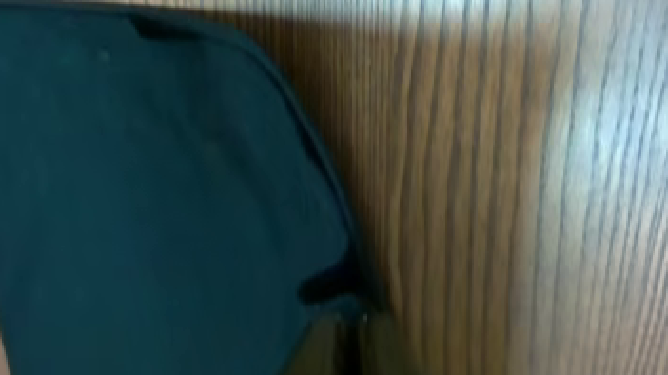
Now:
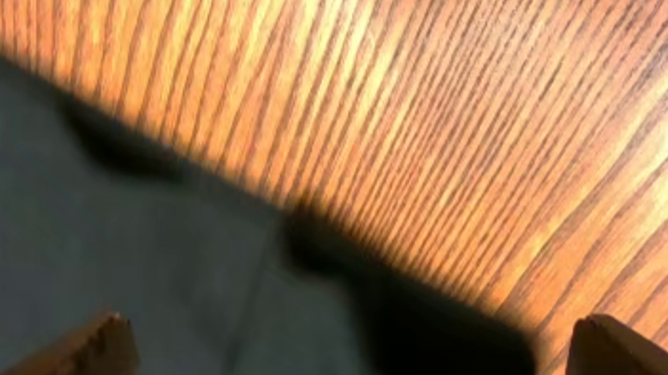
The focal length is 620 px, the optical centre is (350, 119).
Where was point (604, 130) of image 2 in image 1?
[391, 116]
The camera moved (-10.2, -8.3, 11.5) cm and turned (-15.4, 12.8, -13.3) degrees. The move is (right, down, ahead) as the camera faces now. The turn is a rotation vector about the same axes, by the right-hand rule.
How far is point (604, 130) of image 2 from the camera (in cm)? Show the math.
Match in image 1: (391, 116)
Lens distortion: small
Without the rotation = (391, 116) rotated by (15.4, -12.8, 13.3) degrees = (271, -62)
Parallax in x = 271 - 604 = -333 px
Pixels from centre = 271 - 350 = -79 px
Depth = (focal length · move right - pixels from centre · move ahead) / parallax = (620 · (-10.2) - (-79) · 11.5) / (-333) = (-6324 - (-908.5)) / (-333) = -5415.5 / (-333) = 16.3 cm
